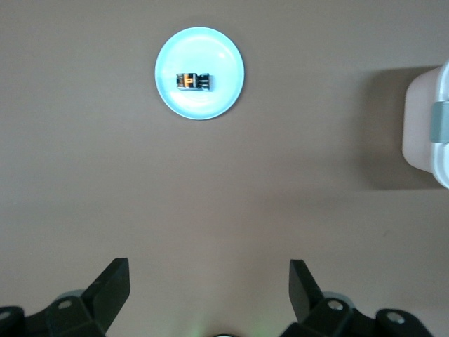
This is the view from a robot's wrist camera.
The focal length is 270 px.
1. Check whether the width of the blue plate is under 130mm. Format: JSON
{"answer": false}
